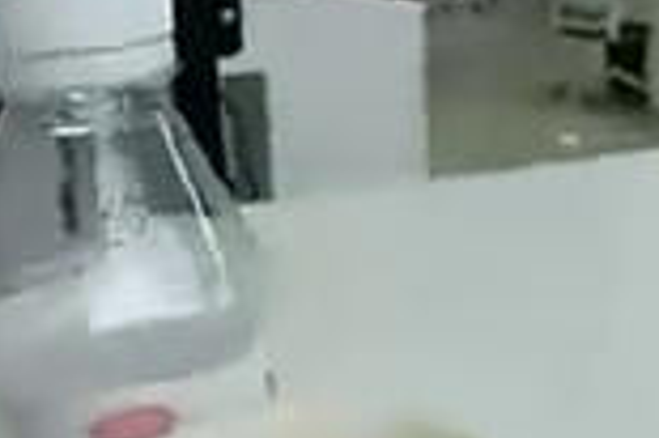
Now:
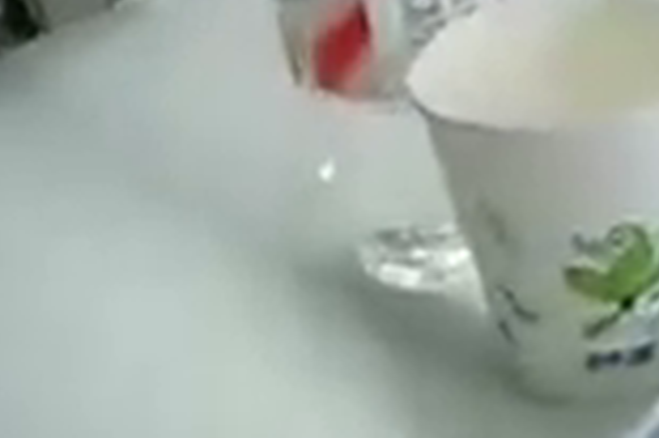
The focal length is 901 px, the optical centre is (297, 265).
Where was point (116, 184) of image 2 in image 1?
out of view
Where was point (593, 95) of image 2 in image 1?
out of view
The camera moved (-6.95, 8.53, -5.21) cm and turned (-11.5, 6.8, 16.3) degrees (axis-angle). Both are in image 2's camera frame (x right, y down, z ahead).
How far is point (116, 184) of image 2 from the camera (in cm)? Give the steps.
Same point in image 1: out of view, so can't triangulate
Depth by eye ≈ 36.5 cm
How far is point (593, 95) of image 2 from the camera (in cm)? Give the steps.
Same point in image 1: out of view, so can't triangulate
Depth by eye ≈ 17.5 cm
